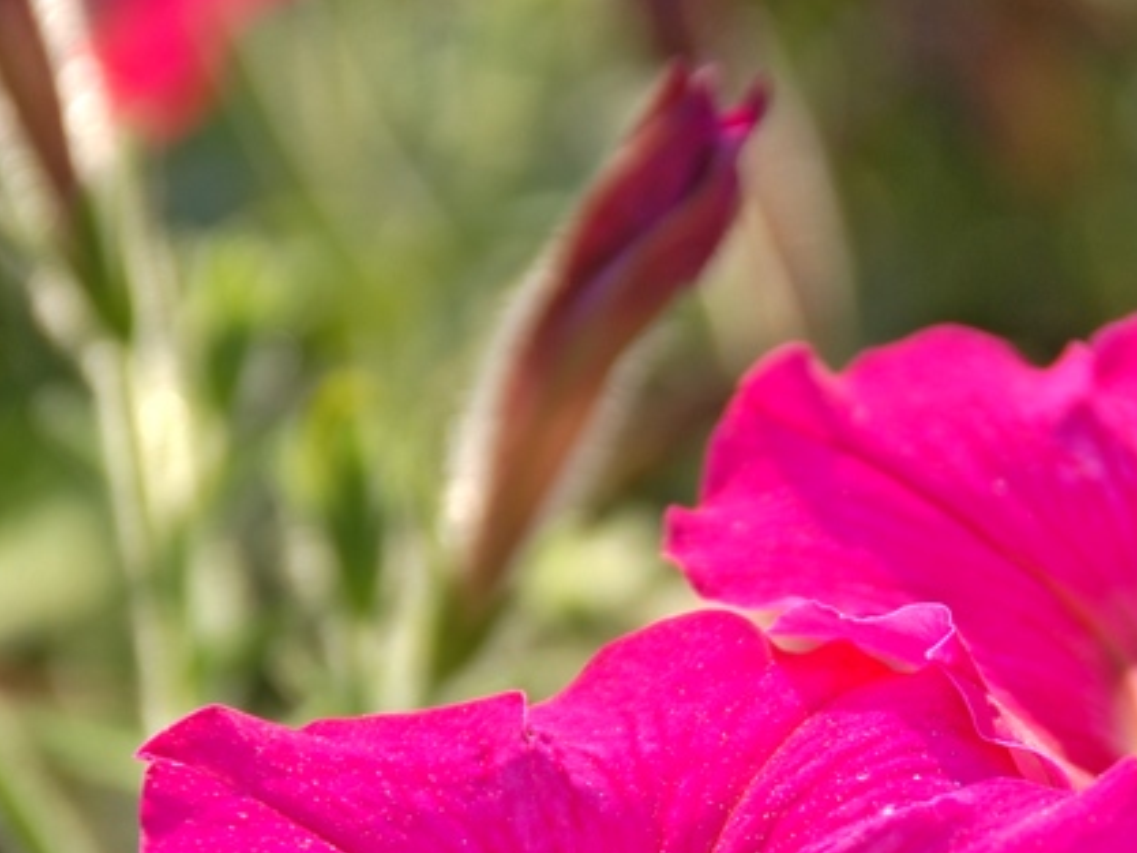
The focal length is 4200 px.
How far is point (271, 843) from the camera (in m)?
0.215
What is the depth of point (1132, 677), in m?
0.245
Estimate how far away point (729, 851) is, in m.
0.219
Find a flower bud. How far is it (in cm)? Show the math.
Pixel: (590, 314)
Edges: (464, 603), (710, 80)
Apparent size = √((710 - 464)² + (603 - 80)²) = 578 px
Actual size ≈ 3.8 cm
Depth = focal length · actual size / apparent size = 4200 · 3.8 / 578 = 27.6 cm
